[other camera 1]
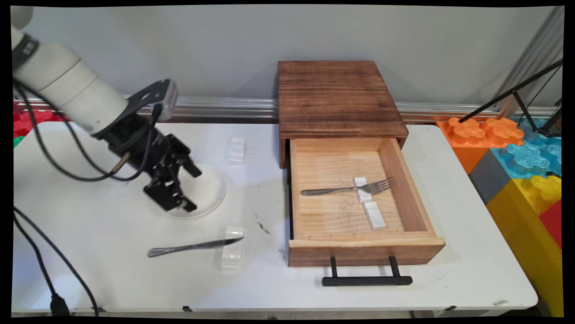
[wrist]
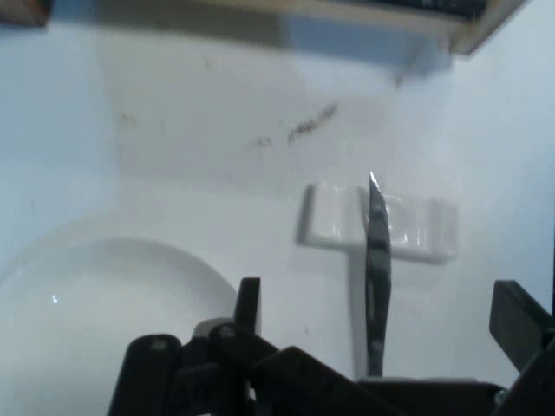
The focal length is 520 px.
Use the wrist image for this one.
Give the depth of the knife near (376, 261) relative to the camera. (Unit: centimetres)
33.4

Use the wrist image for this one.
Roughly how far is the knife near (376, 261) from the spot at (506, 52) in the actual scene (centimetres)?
19.4

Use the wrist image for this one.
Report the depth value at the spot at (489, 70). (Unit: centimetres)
39.0

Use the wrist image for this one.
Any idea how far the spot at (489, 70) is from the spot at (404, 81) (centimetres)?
6.6

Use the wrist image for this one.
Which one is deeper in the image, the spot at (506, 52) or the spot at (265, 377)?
spot at (506, 52)

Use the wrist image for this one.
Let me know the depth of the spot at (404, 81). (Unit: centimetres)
38.2

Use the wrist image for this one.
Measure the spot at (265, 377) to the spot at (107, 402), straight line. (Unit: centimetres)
24.2

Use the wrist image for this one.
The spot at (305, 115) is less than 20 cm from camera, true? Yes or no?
no

